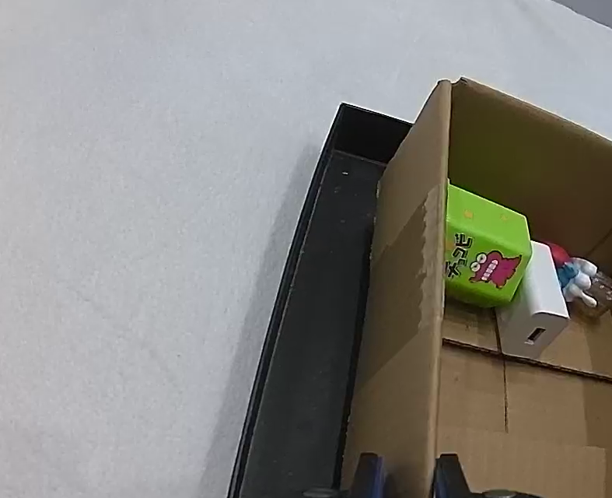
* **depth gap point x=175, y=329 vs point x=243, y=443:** 51 mm
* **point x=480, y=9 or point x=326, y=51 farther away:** point x=480, y=9
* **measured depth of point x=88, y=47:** 375 mm
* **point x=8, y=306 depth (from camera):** 246 mm
